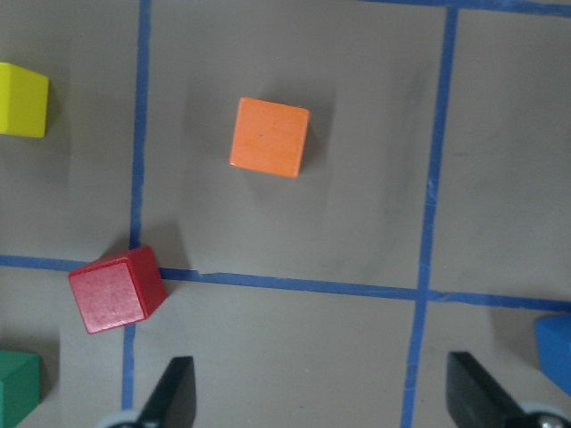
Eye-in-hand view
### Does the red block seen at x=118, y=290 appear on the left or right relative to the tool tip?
left

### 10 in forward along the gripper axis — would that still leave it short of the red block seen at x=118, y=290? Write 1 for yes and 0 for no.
0

